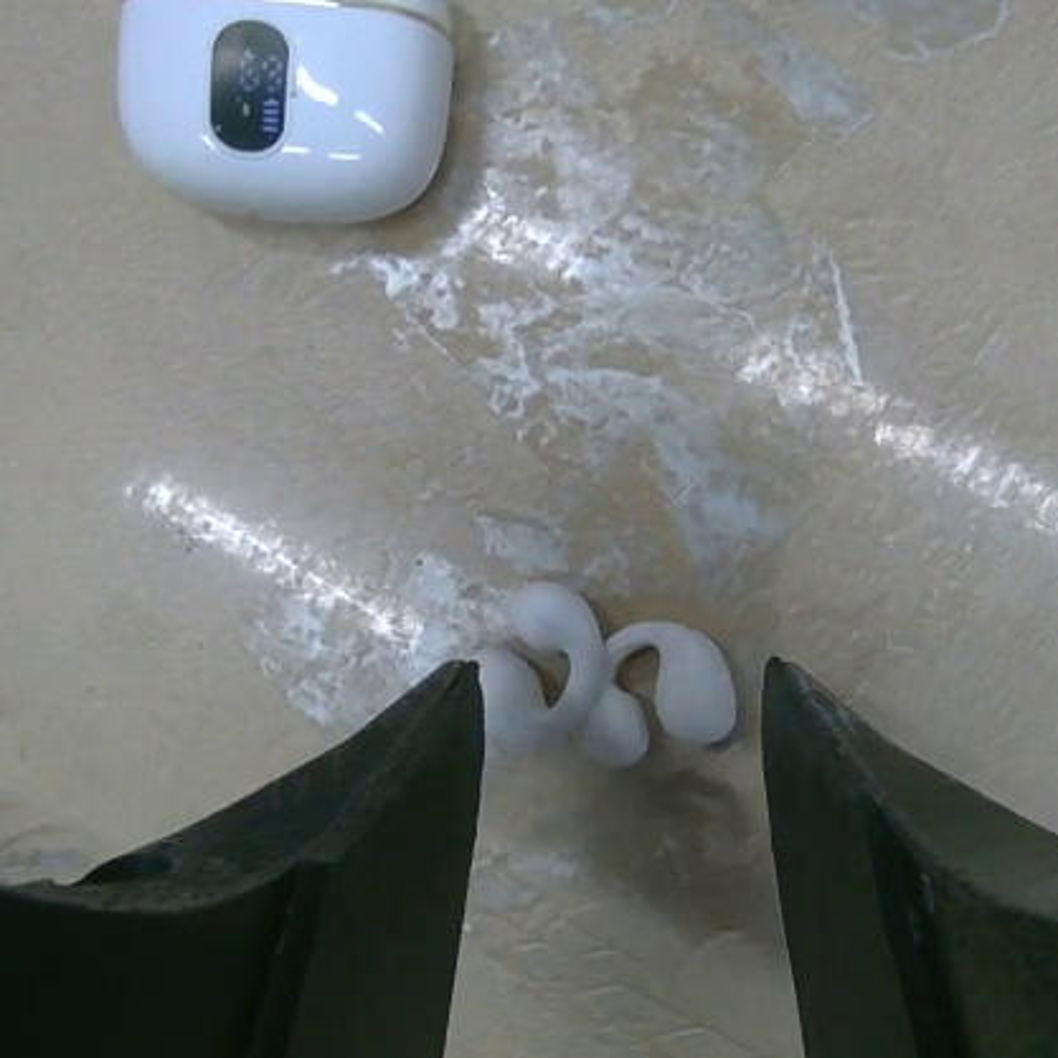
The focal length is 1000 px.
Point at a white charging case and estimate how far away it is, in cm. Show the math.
Position in the image: (285, 64)
Edges: (120, 81), (450, 81)
Apparent size = 450 - 120 = 330 px
True size ≈ 5.1 cm
Distance from the camera = focal length * true size / apparent size = 1000 * 5.1 / 330 = 15.5 cm
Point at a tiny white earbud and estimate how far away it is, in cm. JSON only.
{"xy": [549, 617], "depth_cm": 16.6}
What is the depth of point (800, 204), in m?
0.17
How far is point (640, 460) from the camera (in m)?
0.17
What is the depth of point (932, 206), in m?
0.16
